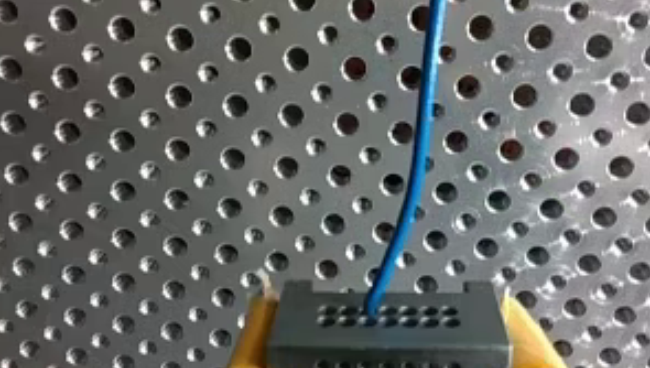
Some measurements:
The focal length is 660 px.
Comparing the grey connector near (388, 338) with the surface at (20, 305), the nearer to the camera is the grey connector near (388, 338).
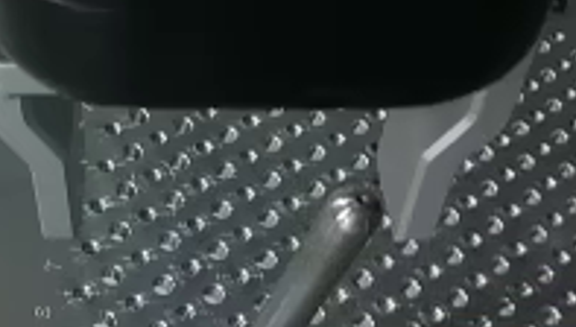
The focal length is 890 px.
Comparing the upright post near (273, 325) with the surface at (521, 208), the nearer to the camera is the upright post near (273, 325).
